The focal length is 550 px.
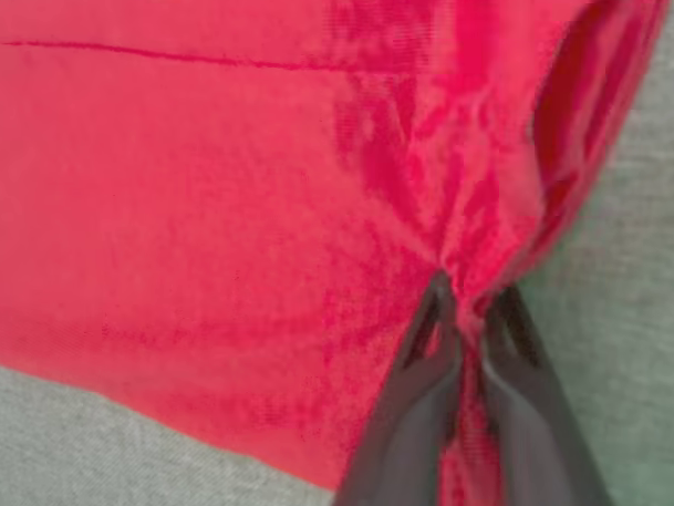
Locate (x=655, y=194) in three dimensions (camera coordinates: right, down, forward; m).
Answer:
(0.045, -0.009, 0.070)

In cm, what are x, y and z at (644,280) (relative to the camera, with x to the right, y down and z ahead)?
(4.5, 0.4, 7.2)

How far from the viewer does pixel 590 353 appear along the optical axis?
7.8cm

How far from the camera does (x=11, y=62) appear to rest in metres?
0.144

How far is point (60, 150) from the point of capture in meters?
0.138

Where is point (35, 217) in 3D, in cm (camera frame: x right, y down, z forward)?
(-6.8, -0.8, 14.3)

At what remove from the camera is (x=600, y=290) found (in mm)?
76

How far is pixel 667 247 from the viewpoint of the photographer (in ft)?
0.229

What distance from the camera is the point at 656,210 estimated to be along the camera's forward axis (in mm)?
70

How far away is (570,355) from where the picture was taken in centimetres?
8.0

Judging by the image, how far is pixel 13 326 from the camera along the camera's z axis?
0.154 meters

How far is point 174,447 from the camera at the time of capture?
132 mm
